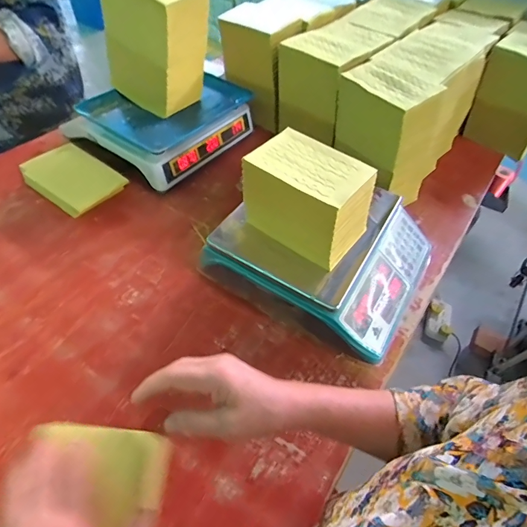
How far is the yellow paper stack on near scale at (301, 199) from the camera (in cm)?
57.9
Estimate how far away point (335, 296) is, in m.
0.596
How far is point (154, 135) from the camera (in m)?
0.803
